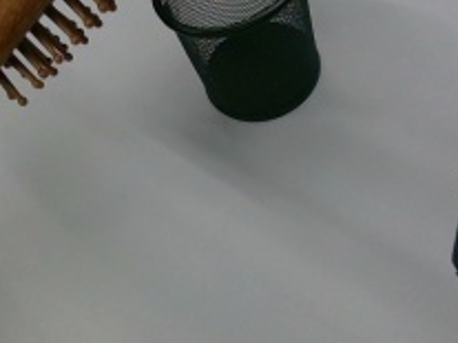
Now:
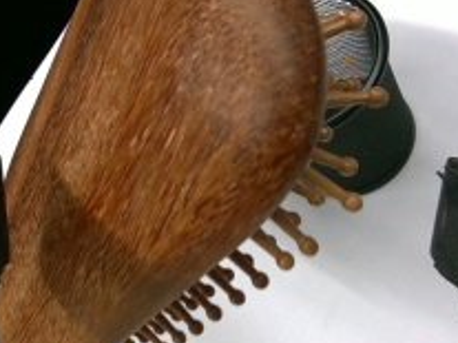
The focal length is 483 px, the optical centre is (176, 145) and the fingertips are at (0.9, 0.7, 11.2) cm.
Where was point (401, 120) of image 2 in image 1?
[311, 52]
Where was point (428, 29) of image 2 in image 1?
out of view
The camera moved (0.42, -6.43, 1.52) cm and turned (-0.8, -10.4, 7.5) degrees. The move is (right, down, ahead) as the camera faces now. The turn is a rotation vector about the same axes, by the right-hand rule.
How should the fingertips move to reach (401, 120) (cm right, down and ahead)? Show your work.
In image 1: (311, 52)
Lens distortion: small
Corrected for the turn = (311, 52) rotated by (0.8, 10.4, -7.5) degrees = (397, 14)
Disparity in y = 14 - 120 = -106 px
Pixels from centre = 14 - 145 = -131 px
Depth = (focal length · move down - pixels from centre · move ahead) / disparity = (483 · (-6.43) - (-131) · 1.52) / (-106) = (-3105.69 - (-199.12)) / (-106) = -2906.57 / (-106) = 27.4 cm
Right of the camera = (x - centre x) · depth / focal length = (401 - 176) · 27.4 / 483 = 12.8 cm
Down from the camera = (y - centre y) · depth / focal length = (120 - 145) · 27.4 / 483 = -1.4 cm
Offset = (right, down, depth) - fingertips = (12.8, -1.4, 27.4) - (0.9, 0.7, 11.2) = (11.9, -2.1, 16.2) cm
Between the fingers? no
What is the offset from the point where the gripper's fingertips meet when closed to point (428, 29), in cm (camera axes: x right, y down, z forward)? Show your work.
In image 1: out of view, so can't triangulate
Depth ≈ 31.1 cm
Right of the camera ≈ 16.4 cm
Down from the camera ≈ -7.5 cm
Offset = (right, down, depth) - fingertips = (16.4, -7.5, 31.1) - (0.9, 0.7, 11.2) = (15.5, -8.2, 19.9) cm
Between the fingers? no
